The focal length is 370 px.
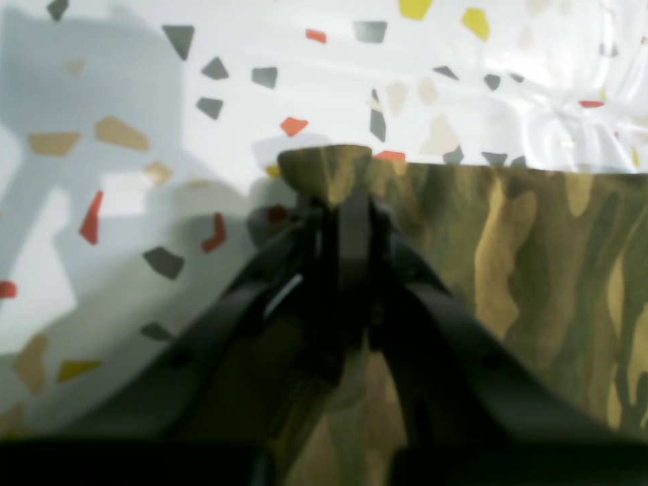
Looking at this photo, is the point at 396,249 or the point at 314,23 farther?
the point at 314,23

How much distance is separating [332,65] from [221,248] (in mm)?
81

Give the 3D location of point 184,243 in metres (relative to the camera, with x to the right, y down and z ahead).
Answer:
(-0.044, 0.000, 0.118)

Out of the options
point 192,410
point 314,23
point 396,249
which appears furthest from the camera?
point 314,23

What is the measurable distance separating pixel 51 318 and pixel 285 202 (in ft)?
0.249

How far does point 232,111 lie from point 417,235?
0.081 metres

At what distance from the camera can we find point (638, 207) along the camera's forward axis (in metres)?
0.203

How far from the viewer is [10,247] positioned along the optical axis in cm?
10.4

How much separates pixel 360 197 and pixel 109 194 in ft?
0.244

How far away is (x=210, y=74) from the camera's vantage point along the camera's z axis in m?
0.124

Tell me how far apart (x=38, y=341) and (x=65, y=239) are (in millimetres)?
29

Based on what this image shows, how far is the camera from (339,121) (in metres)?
0.141

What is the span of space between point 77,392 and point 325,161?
0.099m

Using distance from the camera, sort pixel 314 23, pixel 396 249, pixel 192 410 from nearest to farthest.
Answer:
pixel 192 410 → pixel 396 249 → pixel 314 23

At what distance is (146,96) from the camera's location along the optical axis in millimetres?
117

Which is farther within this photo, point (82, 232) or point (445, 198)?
point (445, 198)

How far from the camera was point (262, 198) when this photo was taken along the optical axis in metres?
0.127

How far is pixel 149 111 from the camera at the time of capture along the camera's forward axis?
117 mm

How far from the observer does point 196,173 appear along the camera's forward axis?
12.1cm

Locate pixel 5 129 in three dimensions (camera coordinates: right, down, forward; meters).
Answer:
(-0.086, -0.031, 0.104)

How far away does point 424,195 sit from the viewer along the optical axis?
150mm

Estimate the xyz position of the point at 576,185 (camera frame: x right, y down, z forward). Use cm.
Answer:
(13.5, -3.1, 18.8)

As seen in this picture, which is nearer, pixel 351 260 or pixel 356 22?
pixel 351 260
